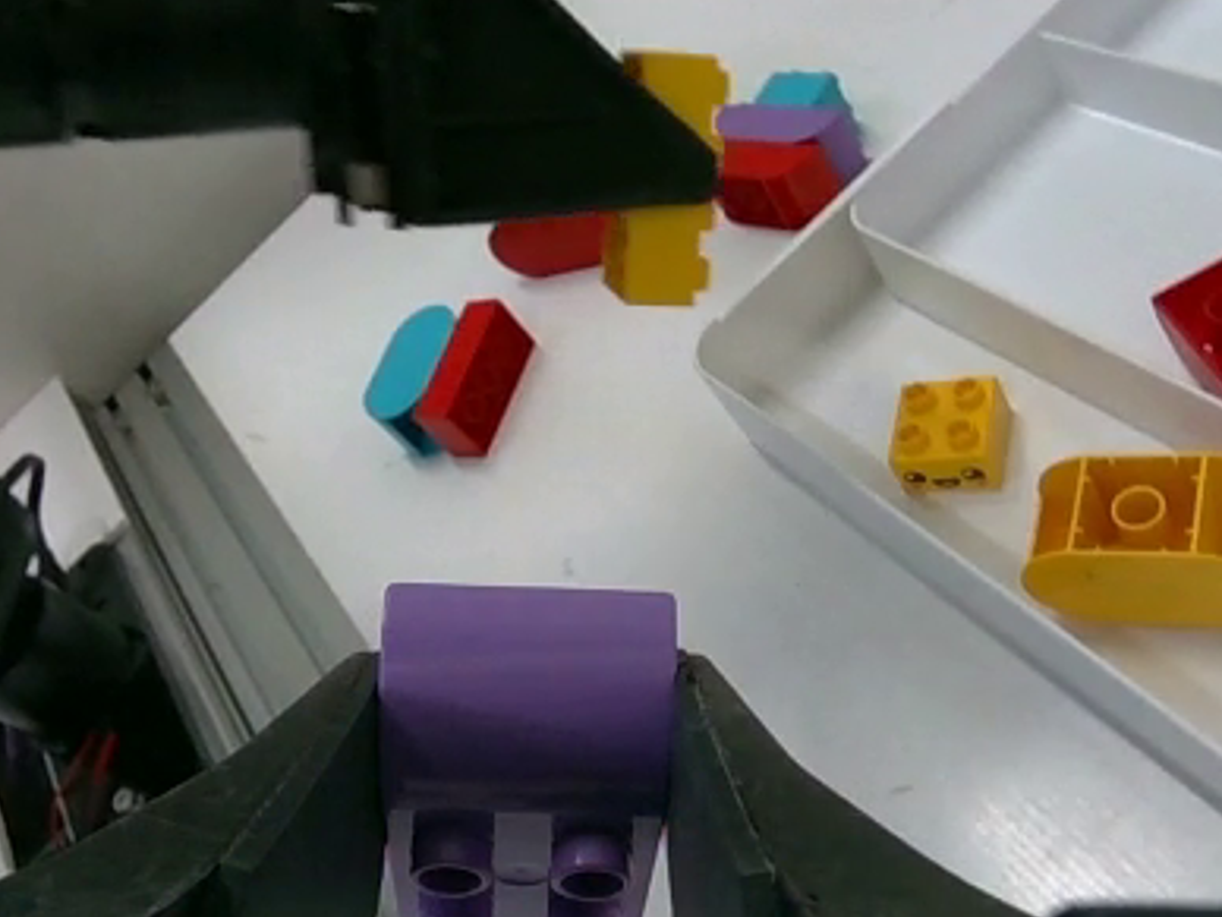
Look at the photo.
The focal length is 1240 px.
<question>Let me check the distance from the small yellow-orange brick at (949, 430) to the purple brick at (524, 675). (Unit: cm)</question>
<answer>29.0 centimetres.</answer>
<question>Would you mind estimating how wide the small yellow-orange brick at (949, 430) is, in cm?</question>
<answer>3.7 centimetres.</answer>
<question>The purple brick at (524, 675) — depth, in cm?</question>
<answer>13.1 centimetres.</answer>
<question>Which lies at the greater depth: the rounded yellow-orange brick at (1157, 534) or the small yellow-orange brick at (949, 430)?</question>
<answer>The small yellow-orange brick.</answer>
